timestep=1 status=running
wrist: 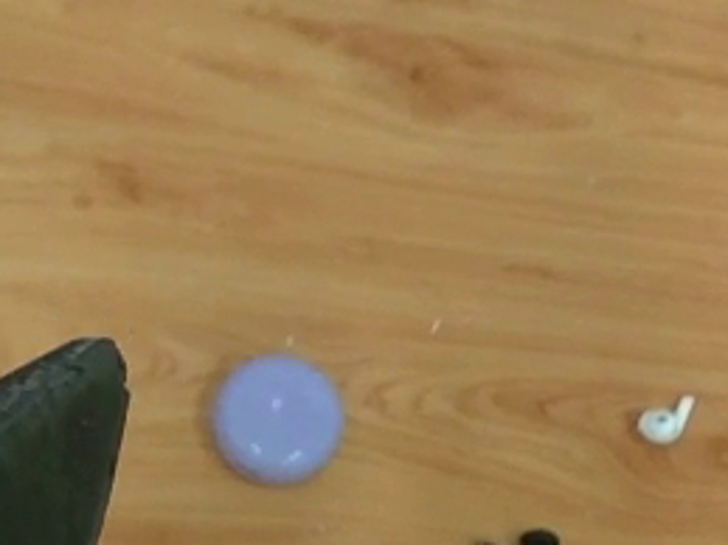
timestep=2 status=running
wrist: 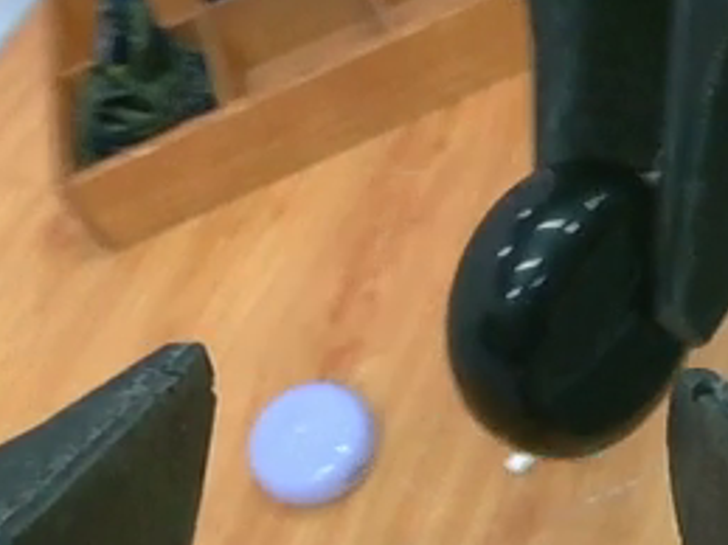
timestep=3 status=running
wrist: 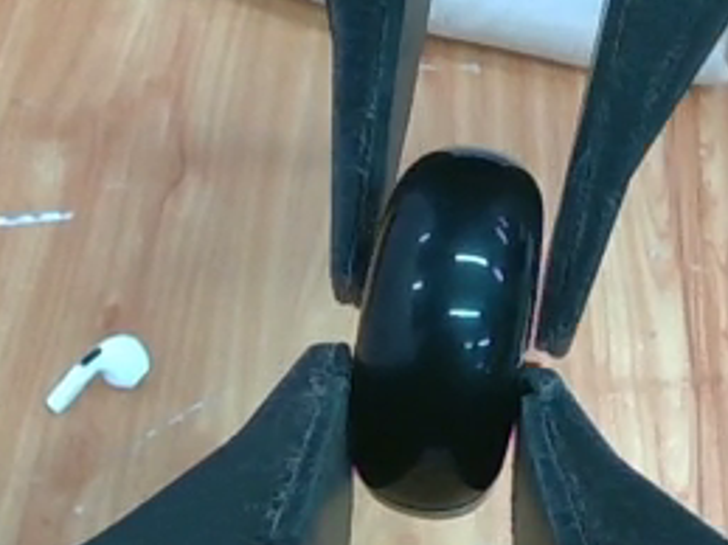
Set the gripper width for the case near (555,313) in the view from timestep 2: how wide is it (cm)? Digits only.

3.2

